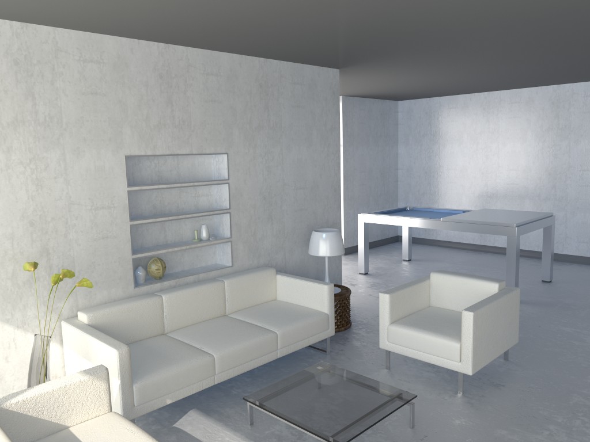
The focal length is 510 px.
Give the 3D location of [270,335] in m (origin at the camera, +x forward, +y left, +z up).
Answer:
(3.69, 0.18, -0.83)

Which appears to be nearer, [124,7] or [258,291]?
[124,7]

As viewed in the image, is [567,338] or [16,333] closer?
[16,333]

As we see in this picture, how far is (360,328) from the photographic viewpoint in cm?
482

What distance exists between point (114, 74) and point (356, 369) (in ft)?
9.18

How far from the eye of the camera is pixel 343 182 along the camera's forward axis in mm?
8035

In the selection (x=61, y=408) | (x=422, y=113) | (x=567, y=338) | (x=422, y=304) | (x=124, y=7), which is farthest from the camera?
(x=422, y=113)

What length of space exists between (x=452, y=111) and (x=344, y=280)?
3.58 m

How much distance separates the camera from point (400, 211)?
724 centimetres

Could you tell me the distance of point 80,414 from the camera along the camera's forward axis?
2527mm

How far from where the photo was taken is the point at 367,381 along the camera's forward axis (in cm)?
328

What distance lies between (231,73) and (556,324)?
3.75 metres

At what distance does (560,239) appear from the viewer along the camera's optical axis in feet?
24.1

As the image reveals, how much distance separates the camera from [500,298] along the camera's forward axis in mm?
3648

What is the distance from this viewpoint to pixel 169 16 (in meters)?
3.09

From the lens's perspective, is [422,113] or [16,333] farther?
[422,113]

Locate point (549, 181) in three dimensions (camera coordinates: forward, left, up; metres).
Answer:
(7.34, -3.66, 0.58)

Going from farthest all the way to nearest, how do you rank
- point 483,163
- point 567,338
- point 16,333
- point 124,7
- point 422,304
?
point 483,163, point 567,338, point 422,304, point 16,333, point 124,7

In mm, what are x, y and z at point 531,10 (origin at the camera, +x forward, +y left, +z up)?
(3170, -1468, 1307)

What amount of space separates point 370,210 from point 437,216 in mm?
2030

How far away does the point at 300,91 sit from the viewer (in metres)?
4.90

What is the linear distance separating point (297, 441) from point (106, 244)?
6.14 feet

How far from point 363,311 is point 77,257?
294 centimetres
